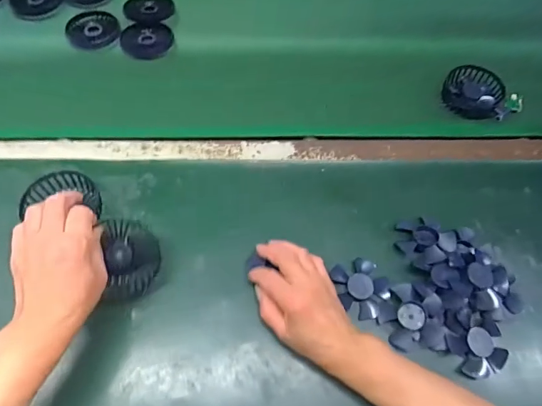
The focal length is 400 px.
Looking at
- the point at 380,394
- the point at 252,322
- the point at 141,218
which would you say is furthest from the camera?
the point at 141,218

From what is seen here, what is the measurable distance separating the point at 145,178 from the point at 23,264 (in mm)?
213

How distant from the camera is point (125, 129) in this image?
66.5 cm

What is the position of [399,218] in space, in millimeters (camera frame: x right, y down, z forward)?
(172, 20, 533)

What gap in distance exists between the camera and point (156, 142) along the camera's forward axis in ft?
1.87

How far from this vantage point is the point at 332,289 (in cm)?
44.0

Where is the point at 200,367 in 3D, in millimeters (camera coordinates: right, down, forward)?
(-77, 177, 430)

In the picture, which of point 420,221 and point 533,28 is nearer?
point 420,221

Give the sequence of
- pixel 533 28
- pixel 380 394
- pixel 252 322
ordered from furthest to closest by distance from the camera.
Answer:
pixel 533 28
pixel 252 322
pixel 380 394

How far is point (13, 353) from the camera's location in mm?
327

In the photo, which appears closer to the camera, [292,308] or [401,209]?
[292,308]

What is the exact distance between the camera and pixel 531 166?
565mm

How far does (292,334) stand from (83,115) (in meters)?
0.49

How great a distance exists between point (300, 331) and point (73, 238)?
23.4cm

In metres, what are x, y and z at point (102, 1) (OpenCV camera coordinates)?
(-0.296, -0.353, 0.698)

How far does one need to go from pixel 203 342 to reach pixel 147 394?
75 millimetres

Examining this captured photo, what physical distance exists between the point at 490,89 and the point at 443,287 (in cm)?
35.1

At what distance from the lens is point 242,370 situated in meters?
0.43

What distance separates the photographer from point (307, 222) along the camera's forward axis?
1.740ft

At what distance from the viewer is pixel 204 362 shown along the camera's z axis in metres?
0.43

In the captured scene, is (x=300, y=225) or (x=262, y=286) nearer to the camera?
(x=262, y=286)

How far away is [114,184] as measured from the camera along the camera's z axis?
1.749 ft

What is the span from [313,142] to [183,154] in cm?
18.6
